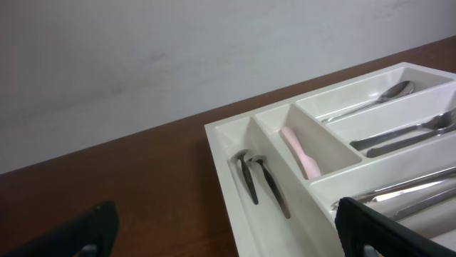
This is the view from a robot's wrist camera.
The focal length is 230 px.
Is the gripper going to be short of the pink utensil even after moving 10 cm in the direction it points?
Yes
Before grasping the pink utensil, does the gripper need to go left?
No
